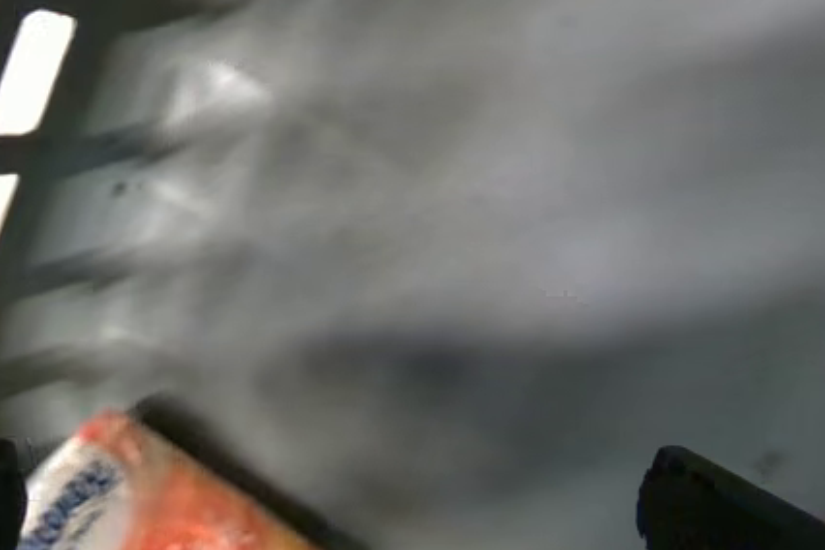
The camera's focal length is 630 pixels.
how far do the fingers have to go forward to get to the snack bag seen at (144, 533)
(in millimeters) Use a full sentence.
Looking down the gripper's axis, the fingertips are behind the snack bag seen at (144, 533) by 28 millimeters.
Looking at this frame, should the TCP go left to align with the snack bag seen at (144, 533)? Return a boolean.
true
